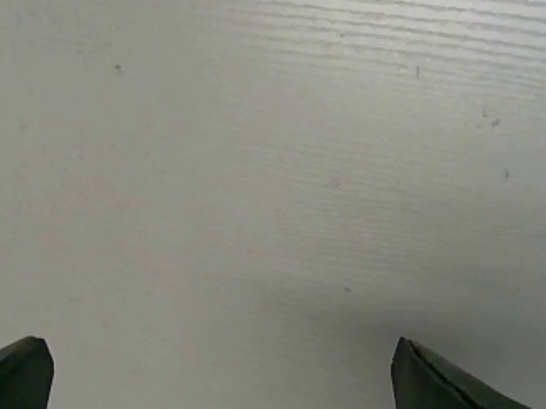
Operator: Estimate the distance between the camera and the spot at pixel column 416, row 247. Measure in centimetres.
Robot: It's 30.4 cm away.
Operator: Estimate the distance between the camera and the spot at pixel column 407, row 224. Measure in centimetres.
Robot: It's 30.4 cm away.
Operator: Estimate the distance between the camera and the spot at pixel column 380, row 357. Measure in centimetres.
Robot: It's 31.6 cm away.
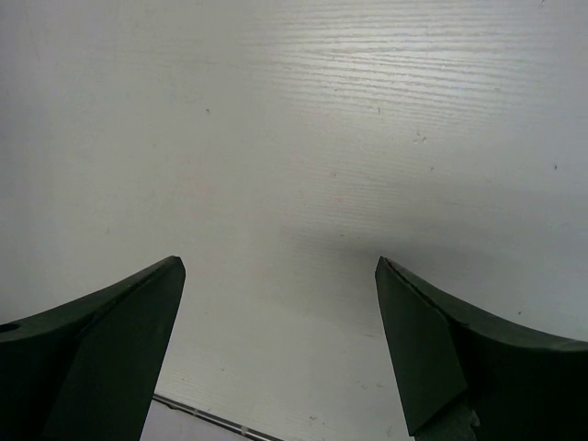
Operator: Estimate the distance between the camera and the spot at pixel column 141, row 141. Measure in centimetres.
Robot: It's 35.4 cm away.
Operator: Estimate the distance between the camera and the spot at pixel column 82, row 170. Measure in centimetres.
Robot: It's 38.9 cm away.
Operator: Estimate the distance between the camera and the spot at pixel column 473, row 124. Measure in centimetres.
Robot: It's 25.7 cm away.
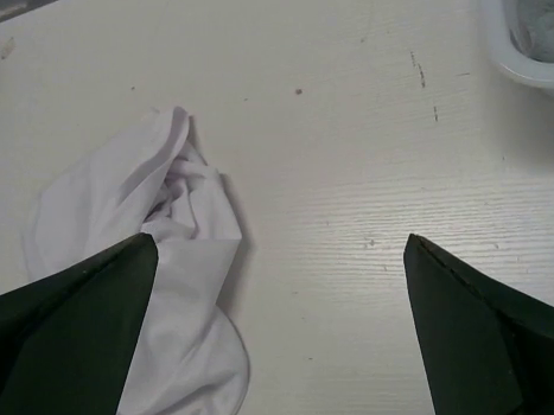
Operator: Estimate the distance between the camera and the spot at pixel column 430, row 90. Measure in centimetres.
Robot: It's 37.0 cm away.
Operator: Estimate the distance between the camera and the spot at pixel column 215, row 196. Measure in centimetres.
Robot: It's 42.9 cm away.
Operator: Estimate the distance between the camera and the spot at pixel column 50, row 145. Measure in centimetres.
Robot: It's 56.4 cm away.
